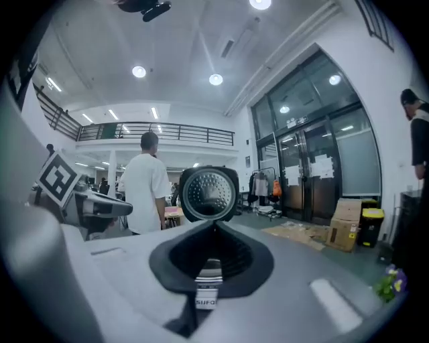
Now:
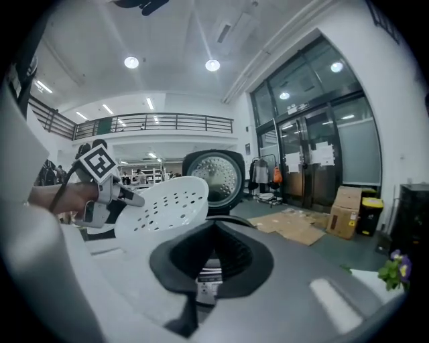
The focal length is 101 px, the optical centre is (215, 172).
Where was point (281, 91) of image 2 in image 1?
[281, 105]
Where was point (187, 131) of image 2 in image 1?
[189, 142]
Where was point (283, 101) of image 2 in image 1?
[283, 115]
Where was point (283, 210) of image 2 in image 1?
[283, 223]
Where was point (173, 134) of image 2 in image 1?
[176, 144]
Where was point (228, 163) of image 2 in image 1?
[223, 179]
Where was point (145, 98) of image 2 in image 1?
[150, 107]
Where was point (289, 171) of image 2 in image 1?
[289, 184]
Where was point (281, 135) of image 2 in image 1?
[281, 148]
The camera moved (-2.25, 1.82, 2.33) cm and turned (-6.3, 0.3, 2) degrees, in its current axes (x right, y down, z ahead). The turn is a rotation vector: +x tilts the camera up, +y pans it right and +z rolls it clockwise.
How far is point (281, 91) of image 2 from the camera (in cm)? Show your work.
Match in image 1: (281, 105)
Lens distortion: too large to triangulate
Estimated depth ~ 244.8 cm
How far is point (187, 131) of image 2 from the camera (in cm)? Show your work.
Match in image 1: (189, 142)
Lens distortion: small
Without the rotation = (189, 142) rotated by (6.3, -0.3, -2) degrees = (186, 130)
Shift in x = 186 - 187 = -1 px, too small to triangulate
Estimated depth ~ 368.9 cm
